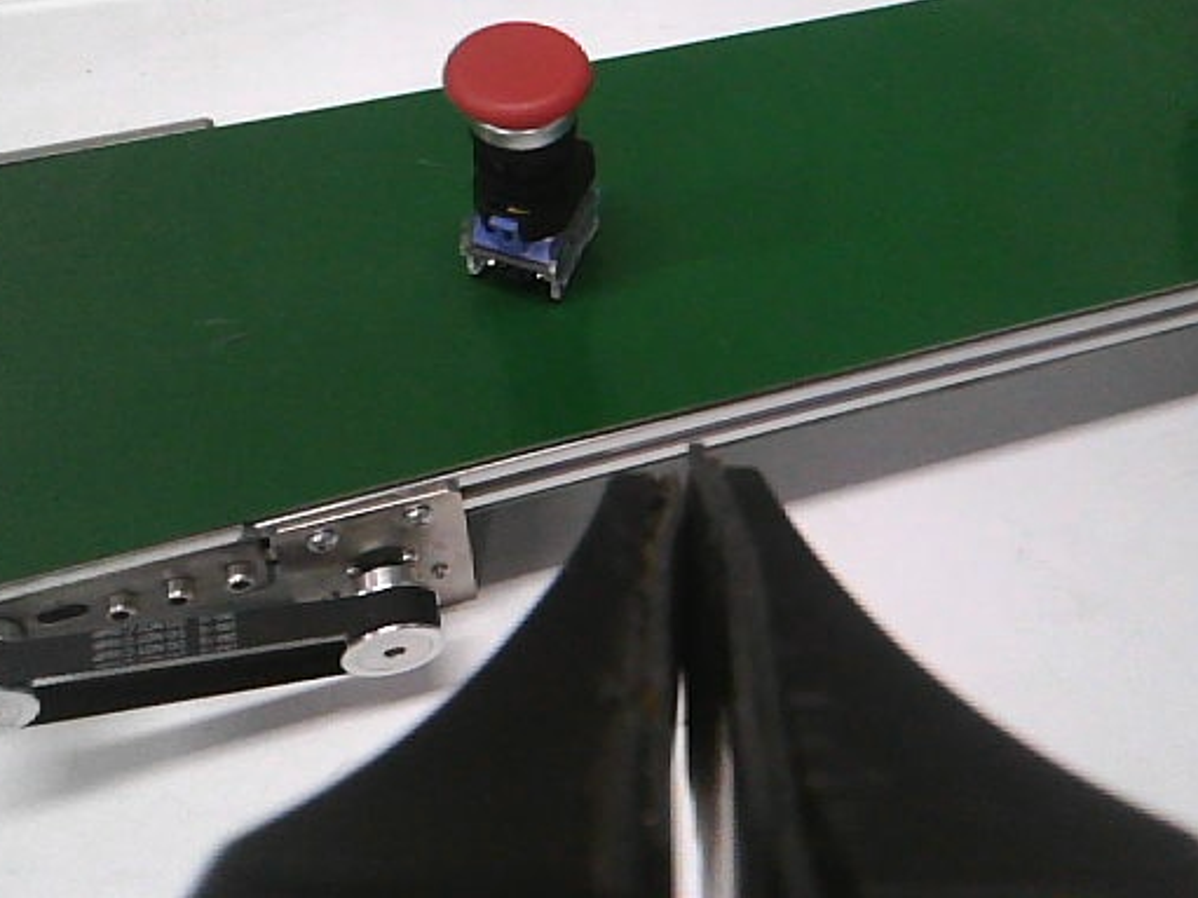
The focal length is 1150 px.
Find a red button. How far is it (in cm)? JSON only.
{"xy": [519, 76], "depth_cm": 28.1}
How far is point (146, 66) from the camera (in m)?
0.496
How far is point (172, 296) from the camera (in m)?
0.338
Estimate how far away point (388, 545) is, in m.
0.314
